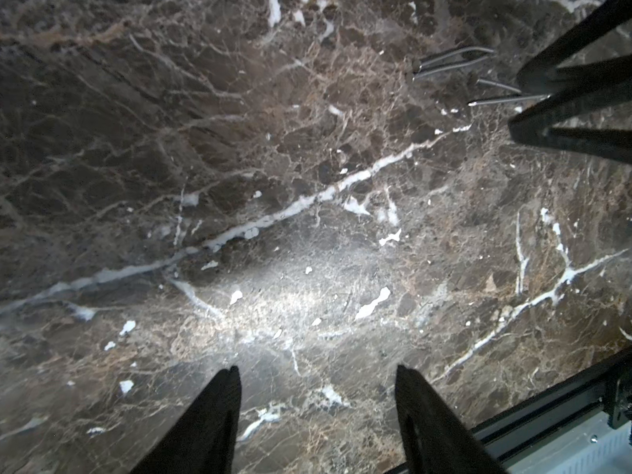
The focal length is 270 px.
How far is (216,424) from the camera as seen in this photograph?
0.08 meters

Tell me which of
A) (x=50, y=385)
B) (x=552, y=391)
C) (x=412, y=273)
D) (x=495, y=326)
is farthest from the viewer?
(x=552, y=391)

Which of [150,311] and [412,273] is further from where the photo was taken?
[412,273]

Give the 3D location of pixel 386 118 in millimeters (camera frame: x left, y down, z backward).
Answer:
(-45, -71, -169)

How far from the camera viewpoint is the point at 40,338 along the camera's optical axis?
0.13 m

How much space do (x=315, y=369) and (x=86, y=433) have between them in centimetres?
12.6

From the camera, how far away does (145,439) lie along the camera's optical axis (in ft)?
0.50

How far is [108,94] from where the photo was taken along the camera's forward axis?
12.2 cm

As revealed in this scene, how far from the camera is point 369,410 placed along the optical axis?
203mm

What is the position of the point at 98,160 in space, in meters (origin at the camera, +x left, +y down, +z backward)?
(0.101, -0.033, -0.125)

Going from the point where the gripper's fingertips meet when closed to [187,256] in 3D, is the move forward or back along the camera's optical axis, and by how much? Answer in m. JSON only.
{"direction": "forward", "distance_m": 0.048}

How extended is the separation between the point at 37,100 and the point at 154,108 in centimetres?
4.4

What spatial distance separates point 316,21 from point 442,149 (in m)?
0.11

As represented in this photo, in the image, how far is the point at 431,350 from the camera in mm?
214

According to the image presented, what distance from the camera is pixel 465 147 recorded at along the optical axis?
0.19m

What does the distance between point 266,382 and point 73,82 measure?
176 mm

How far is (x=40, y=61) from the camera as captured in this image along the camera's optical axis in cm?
11.3

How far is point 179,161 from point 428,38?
17.0cm

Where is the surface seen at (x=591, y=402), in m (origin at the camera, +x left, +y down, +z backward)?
(-0.319, 0.179, -0.308)

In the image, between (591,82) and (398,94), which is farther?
(398,94)

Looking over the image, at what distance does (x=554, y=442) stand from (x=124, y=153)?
46.0 cm

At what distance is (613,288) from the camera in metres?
0.29

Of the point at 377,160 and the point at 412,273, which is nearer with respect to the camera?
the point at 377,160

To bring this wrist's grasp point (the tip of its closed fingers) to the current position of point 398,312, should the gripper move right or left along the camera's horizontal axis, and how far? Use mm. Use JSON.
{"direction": "right", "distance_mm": 60}

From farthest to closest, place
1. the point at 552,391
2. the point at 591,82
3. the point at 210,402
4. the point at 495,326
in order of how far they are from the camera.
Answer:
1. the point at 552,391
2. the point at 495,326
3. the point at 591,82
4. the point at 210,402

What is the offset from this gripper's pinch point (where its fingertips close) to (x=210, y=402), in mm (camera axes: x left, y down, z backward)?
(31, -4, 19)

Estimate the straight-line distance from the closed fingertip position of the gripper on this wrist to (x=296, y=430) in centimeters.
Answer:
11.6
